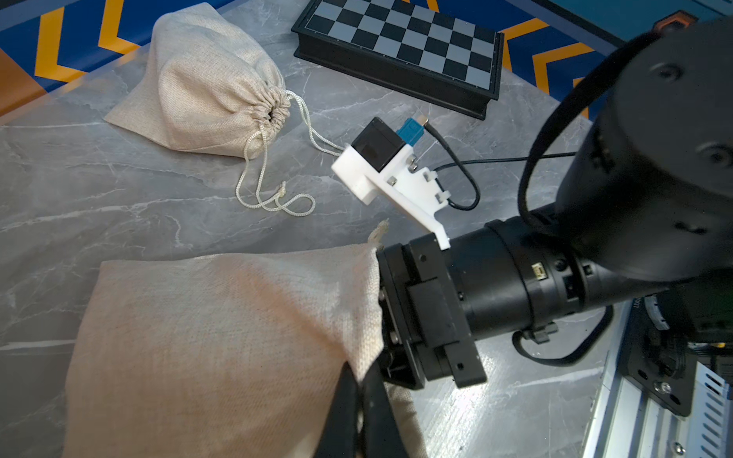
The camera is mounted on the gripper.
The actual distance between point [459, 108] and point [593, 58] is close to 266 millimeters.
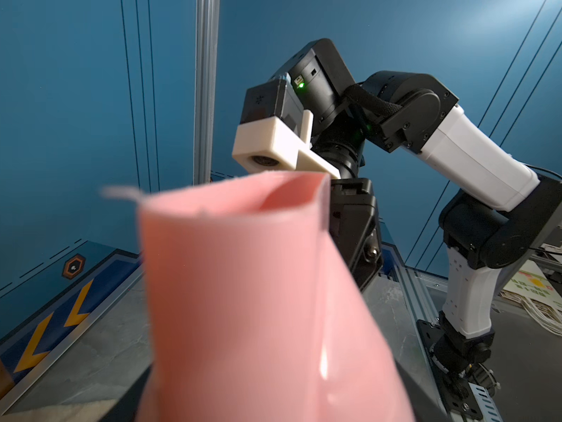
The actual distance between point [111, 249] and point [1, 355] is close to 221 millimeters.
